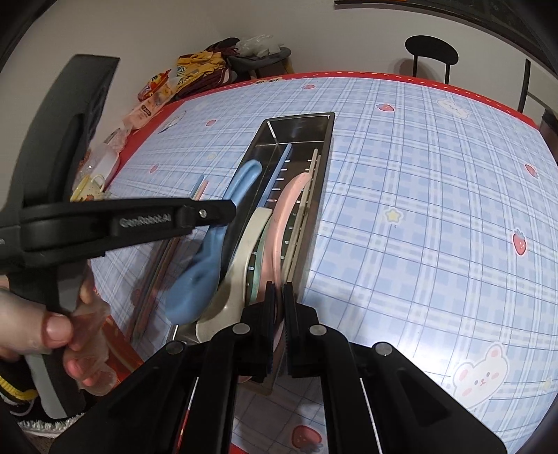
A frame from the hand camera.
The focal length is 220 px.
### delta depth the cream spoon located at column 244, row 244 vs the pink spoon located at column 282, row 210? No need to be exact.
0.04 m

### Estimate the camera's range to point column 122, row 259. No need to be exact.
0.29 m

### I'd like to know the distance between the cream spoon located at column 244, row 244 and the pink spoon located at column 282, row 210. No need to be exact.
0.06 m

### Say the depth of the long steel utensil tray located at column 326, row 139. No need to be exact.
0.20 m

### Which object, point column 308, row 349 or point column 208, row 323, has more distance to the camera?
point column 208, row 323

### What depth would a depth sensor at the camera report for point column 117, row 357? No need to be exact.
0.20 m

### Could you estimate how far point column 360, row 343 is from the camera? No need to be exact.
0.14 m

